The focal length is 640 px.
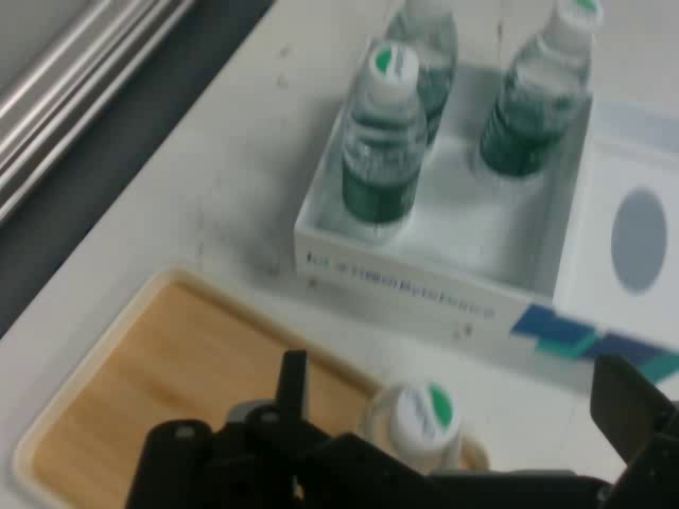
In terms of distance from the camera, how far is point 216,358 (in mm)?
502

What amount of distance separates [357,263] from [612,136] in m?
0.26

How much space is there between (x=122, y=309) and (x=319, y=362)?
16.6 centimetres

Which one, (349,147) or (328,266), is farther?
(328,266)

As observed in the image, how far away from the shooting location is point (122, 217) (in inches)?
21.91

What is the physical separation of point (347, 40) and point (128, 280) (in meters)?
0.32

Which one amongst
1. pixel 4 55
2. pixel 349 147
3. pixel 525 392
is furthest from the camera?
pixel 4 55

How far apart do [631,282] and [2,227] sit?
0.60 meters

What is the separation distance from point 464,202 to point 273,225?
169 mm

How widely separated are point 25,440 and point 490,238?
0.40m

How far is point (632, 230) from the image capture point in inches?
21.28

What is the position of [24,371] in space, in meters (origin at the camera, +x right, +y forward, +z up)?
(-0.242, 0.498, -0.091)

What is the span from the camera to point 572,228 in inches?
19.11

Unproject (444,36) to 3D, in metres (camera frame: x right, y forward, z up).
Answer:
(0.072, 0.448, 0.151)

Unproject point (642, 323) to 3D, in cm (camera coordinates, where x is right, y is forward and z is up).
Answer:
(23.8, 50.9, -5.5)

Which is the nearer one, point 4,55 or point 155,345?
point 155,345

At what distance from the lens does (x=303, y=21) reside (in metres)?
0.66

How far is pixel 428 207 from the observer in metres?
0.56

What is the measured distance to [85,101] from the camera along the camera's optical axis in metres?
0.69

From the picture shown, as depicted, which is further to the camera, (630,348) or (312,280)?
(312,280)

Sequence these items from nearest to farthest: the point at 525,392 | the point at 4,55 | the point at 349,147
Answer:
the point at 349,147, the point at 525,392, the point at 4,55

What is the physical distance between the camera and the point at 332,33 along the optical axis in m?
0.65

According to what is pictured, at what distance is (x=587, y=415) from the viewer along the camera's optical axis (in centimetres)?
49.1
